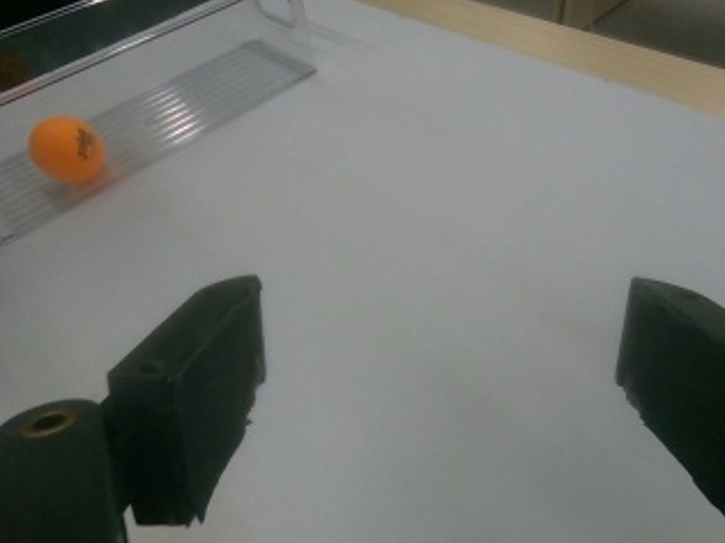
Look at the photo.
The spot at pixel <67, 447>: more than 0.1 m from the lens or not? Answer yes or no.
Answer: no
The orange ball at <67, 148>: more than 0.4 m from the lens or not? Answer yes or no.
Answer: no
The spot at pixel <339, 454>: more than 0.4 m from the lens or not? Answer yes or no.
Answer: no
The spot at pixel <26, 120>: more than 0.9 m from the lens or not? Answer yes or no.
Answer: no
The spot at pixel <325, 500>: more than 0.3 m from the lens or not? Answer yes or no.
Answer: no
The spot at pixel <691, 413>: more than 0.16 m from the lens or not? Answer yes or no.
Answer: no
